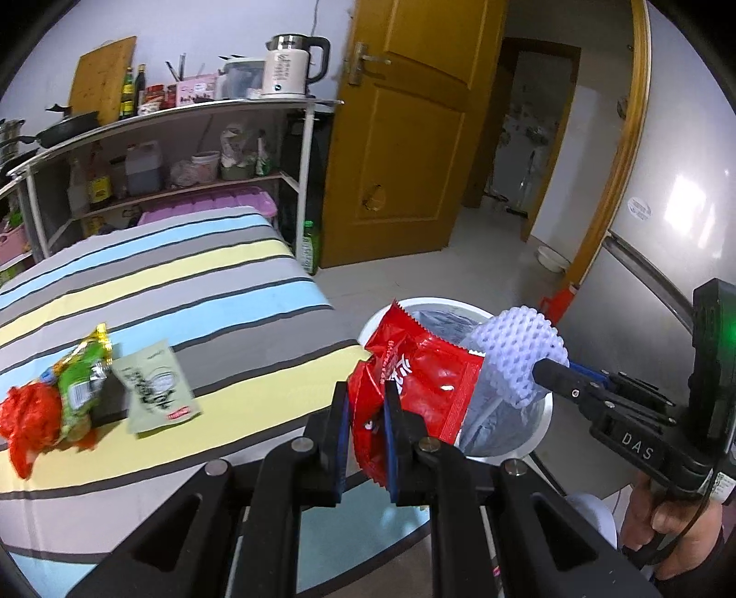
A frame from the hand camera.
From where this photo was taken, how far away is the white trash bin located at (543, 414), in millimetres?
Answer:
253 mm
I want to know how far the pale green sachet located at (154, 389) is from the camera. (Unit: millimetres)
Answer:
165 mm
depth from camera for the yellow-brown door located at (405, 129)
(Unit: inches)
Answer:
38.8 in
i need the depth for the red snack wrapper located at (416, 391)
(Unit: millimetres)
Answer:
130 mm
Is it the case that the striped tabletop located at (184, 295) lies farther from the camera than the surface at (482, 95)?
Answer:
nope
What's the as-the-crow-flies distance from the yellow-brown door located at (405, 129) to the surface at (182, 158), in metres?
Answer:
0.965 m
